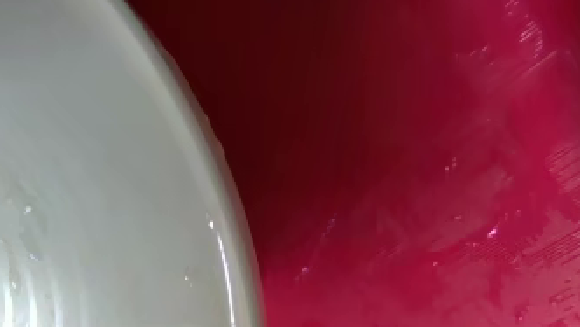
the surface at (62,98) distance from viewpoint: 11.2 centimetres
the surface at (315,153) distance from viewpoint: 10.6 centimetres
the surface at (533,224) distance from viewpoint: 9.7 centimetres
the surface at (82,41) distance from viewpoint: 10.8 centimetres
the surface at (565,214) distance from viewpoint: 9.5 centimetres
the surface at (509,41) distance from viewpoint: 9.1 centimetres
